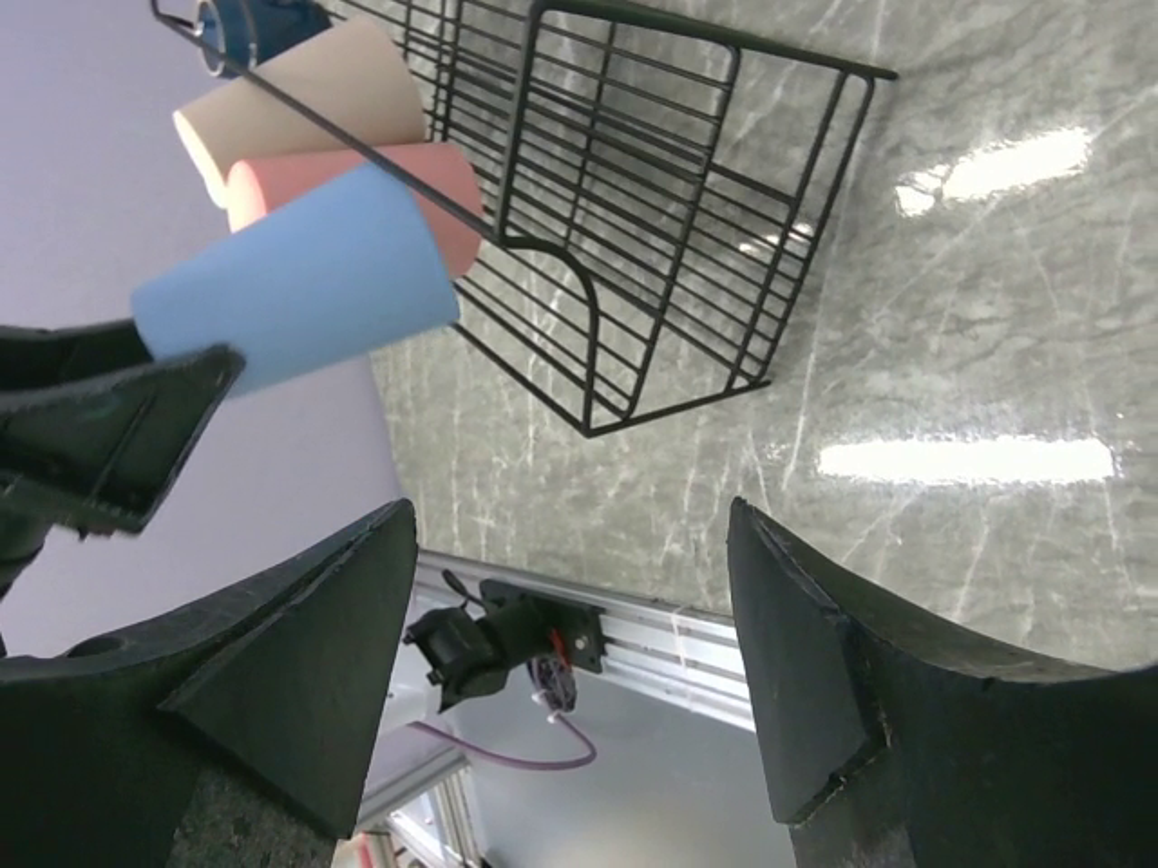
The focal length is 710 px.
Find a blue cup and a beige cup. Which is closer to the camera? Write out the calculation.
Blue cup: at (339, 275), depth ~ 31.3 cm
Beige cup: at (348, 73), depth ~ 42.0 cm
Compare the depths: 31.3 < 42.0
Answer: blue cup
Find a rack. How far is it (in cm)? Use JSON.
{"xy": [576, 76], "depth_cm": 55.0}
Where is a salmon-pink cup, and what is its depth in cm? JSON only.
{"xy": [266, 181], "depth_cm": 37.9}
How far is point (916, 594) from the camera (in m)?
0.44
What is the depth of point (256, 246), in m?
0.31
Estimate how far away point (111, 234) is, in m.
0.76
